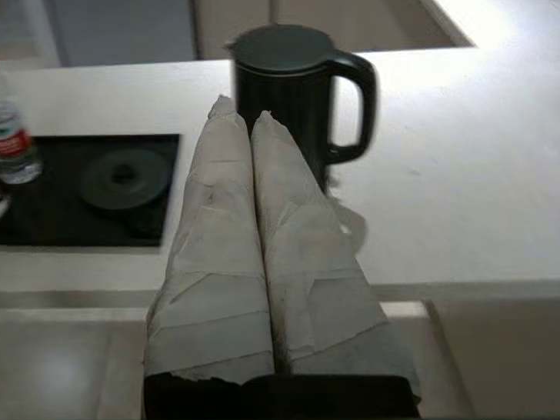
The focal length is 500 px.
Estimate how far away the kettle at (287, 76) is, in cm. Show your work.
True size ≈ 21.4 cm
Endpoints: (238, 36), (369, 145)
Size in the image = √((369 - 238)² + (145 - 36)²) = 170 px
Distance from the camera = focal length · true size / size in the image = 500 · 21.4 / 170 = 62.9 cm
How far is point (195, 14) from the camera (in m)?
2.137
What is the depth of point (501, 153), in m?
0.756
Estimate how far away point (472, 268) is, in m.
0.607
